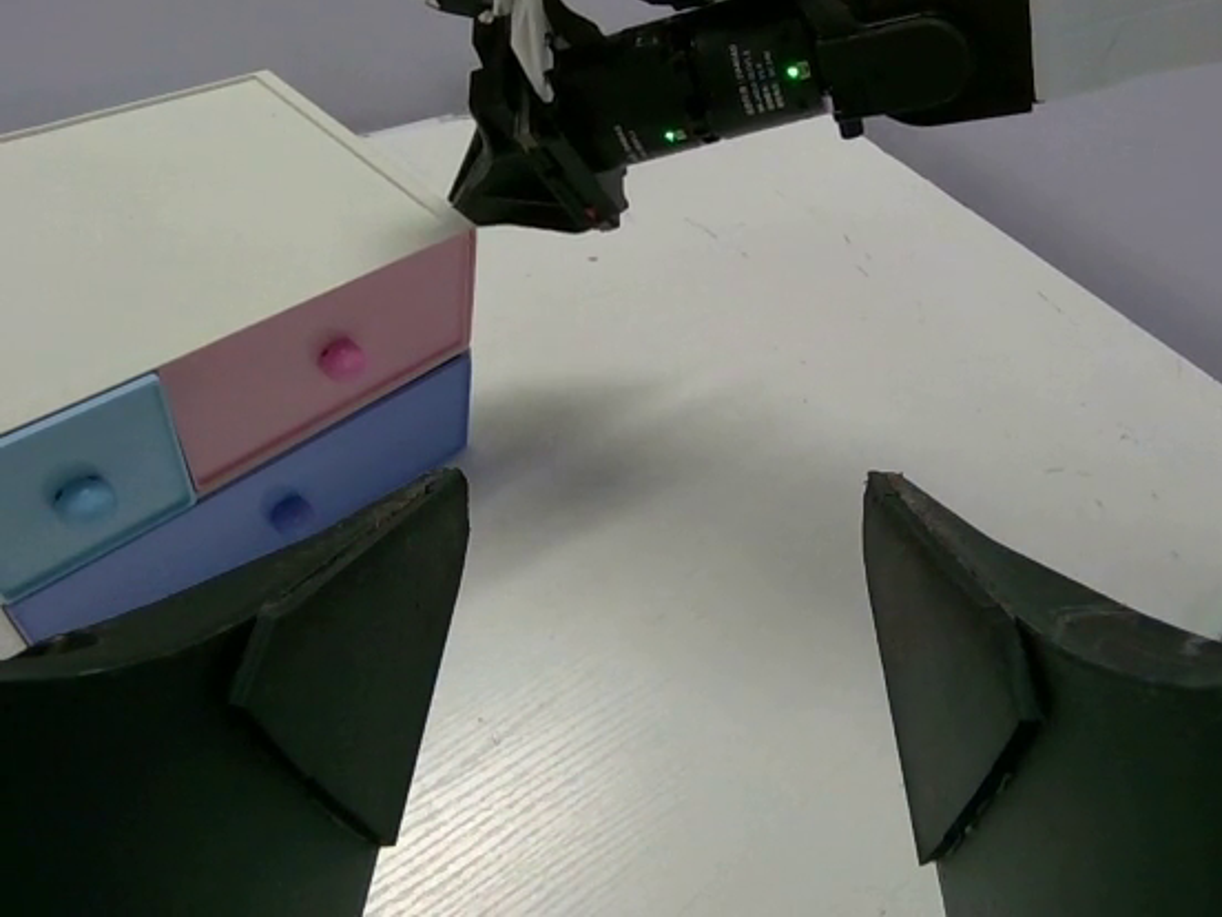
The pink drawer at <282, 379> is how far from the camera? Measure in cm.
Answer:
About 36.4cm.
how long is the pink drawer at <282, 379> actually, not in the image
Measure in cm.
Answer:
About 14.6cm.
